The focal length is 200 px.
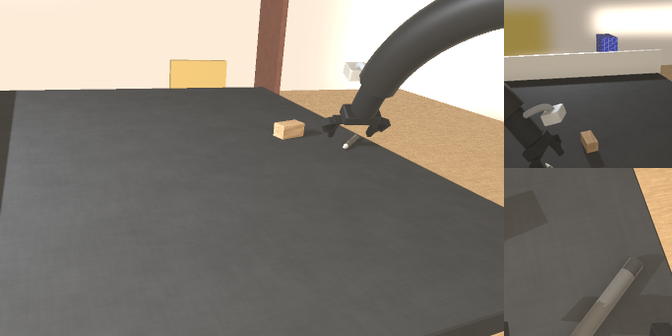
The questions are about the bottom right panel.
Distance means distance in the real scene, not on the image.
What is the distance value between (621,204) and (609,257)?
0.152 feet

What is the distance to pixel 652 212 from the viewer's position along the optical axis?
124.4 cm

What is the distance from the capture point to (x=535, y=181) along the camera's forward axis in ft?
0.527

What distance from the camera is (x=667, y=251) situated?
1.171 meters

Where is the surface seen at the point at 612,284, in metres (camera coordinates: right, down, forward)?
(0.016, 0.021, 0.130)

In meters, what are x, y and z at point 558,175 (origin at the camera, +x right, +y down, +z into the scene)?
(-0.025, -0.064, 0.164)

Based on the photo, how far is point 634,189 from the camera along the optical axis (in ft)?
0.537

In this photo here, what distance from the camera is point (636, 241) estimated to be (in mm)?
150

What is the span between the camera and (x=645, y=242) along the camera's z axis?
15.0 cm

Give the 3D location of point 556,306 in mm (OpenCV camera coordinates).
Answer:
(-21, 36, 132)

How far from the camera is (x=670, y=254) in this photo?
3.824ft

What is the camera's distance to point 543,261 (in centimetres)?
14.1

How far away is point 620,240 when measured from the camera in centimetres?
14.9
